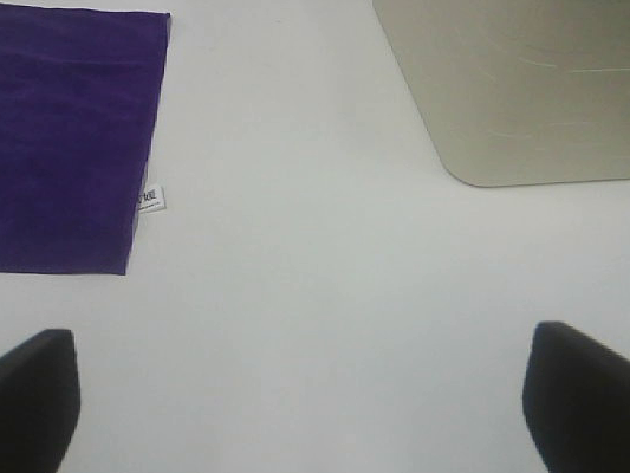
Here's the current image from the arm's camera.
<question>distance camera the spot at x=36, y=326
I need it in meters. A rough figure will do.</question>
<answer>0.38 metres</answer>
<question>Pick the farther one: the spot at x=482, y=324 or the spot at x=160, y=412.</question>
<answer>The spot at x=482, y=324</answer>
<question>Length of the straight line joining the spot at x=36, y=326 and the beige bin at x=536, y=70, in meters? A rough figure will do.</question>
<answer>0.36 metres</answer>
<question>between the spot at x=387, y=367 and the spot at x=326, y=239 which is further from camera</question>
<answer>The spot at x=326, y=239</answer>
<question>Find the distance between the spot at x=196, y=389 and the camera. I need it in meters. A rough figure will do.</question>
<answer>0.36 metres</answer>
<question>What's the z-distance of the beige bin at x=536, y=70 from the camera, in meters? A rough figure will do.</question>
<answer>0.39 metres</answer>
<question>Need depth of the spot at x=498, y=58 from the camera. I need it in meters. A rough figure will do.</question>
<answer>0.40 metres</answer>
